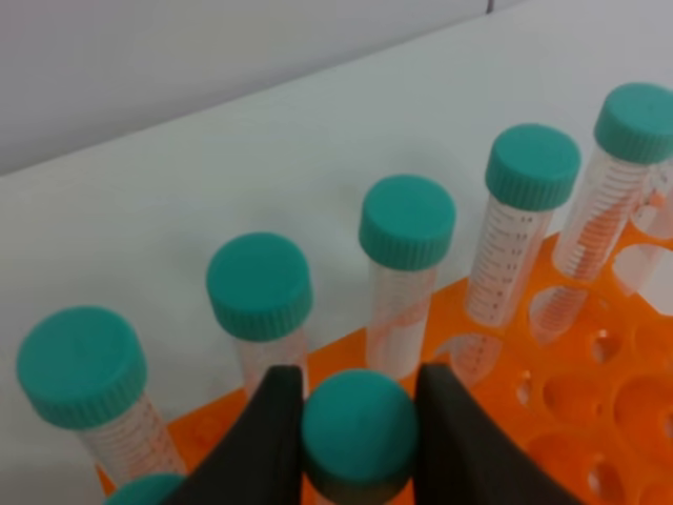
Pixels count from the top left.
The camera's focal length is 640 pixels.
The test tube @ (x=360, y=431) and the point at (x=621, y=141): distance? Round it.
Answer: Around 10 cm.
what depth is the point at (x=58, y=436) at
Round it.
Answer: 22 cm or so.
depth from camera for the point at (x=656, y=409)
Round it.
Answer: The point at (x=656, y=409) sits about 21 cm away.
Does the test tube @ (x=360, y=431) appear closer to the camera than the point at (x=475, y=25) in this picture?
Answer: Yep.
I'm trying to tell which is farther from the camera, the point at (x=435, y=470) or the point at (x=621, y=141).
Answer: The point at (x=621, y=141) lies farther out.
